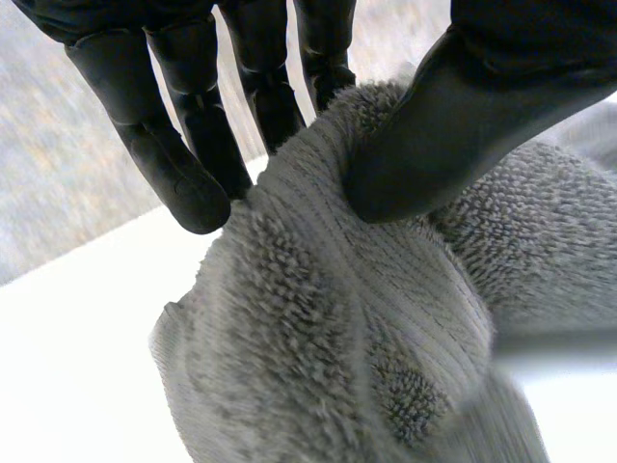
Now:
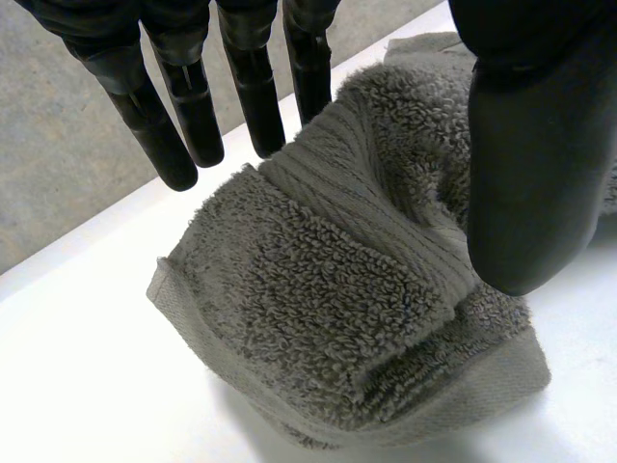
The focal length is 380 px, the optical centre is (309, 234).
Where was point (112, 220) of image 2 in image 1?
[95, 256]
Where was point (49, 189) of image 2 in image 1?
[34, 219]
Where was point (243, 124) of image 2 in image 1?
hidden
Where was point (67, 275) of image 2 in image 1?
[38, 314]
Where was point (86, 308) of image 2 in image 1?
[49, 356]
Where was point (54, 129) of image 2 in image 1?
[48, 159]
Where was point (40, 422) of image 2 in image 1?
out of view
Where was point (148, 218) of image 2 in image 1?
[133, 259]
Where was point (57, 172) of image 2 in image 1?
[45, 202]
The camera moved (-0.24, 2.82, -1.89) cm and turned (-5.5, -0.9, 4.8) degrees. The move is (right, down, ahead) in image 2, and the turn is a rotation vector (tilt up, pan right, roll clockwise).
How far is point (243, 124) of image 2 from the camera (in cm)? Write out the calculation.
In image 1: hidden, so can't triangulate
Depth by eye ≈ 70.8 cm
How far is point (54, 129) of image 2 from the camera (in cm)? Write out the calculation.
In image 1: (48, 159)
Lens distortion: small
With the camera's turn undone = (48, 159) rotated by (5.5, 0.9, -4.8) degrees = (44, 144)
Parallax in y = 144 - 129 = 15 px
Pixels from centre = 144 - 234 = -90 px
Depth = (focal length · move down - pixels from centre · move ahead) / parallax = (380 · 2.82 - (-90) · (-1.89)) / 15 = (1071.6 - 170.1) / 15 = 901.5 / 15 = 60.1 cm
